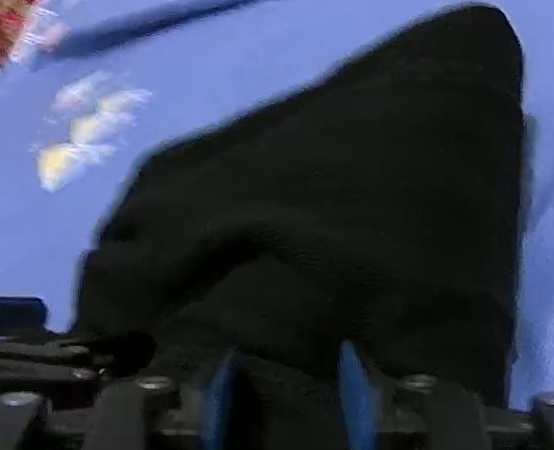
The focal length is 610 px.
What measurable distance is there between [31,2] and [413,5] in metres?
0.76

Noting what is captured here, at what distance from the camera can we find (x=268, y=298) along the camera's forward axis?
163mm

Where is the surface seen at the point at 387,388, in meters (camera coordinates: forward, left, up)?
(0.099, -0.018, -0.027)

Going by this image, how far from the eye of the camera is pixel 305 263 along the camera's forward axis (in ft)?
0.53

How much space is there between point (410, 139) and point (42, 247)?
1.007ft

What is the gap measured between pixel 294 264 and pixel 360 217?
0.02m

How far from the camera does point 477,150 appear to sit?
0.18 metres

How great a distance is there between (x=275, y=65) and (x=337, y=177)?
0.30 m

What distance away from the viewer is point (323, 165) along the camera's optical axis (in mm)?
184

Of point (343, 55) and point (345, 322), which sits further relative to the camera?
point (343, 55)

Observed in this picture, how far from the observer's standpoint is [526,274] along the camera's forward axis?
0.20 m

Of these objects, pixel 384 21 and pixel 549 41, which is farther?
pixel 384 21

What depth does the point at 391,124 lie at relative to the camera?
7.37 inches

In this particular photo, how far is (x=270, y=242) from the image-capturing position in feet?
0.55

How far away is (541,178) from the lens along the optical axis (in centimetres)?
23.6

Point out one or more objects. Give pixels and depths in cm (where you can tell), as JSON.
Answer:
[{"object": "garment", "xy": [313, 217]}, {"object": "black pants", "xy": [349, 192], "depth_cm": 17.4}]

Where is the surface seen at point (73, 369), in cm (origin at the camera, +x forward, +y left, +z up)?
(17.4, 6.0, -4.3)
